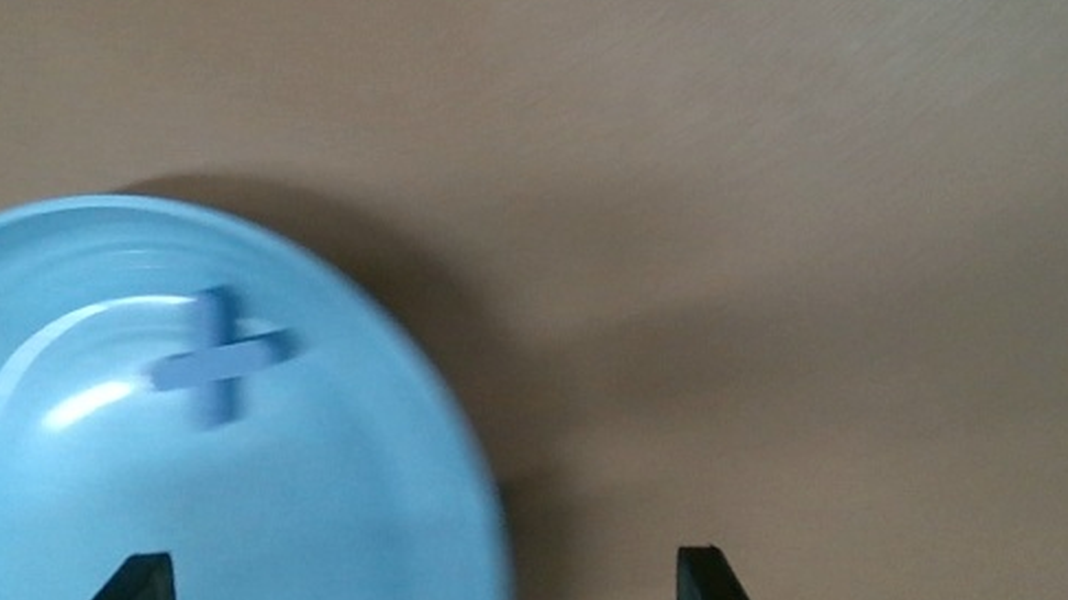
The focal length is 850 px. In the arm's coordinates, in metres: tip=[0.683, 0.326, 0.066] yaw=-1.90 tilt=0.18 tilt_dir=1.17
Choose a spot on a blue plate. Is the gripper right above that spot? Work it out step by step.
Blue plate: pixel (93, 381)
Where the gripper would land: (473, 476)
Gap right in the image ~ -0.111 m
Gap up in the image ~ 0.017 m
Image right, in the arm's axes = (cos(yaw), sin(yaw)) = (cos(-1.90), sin(-1.90)) = (-0.323, -0.946)
Image up, in the arm's axes = (-sin(yaw), cos(yaw)) = (0.946, -0.323)
Move = gap right * image right + gap up * image up = -0.111 * (-0.323, -0.946) + 0.017 * (0.946, -0.323) = (0.052, 0.100) m
New position = tip + move = (0.683, 0.326) + (0.052, 0.100) = (0.735, 0.426) m
Length of the move = sqrt(0.052**2 + 0.100**2) = 0.113 m
Lined up (within 0.02 m)? 0.113 >= 0.02, so no
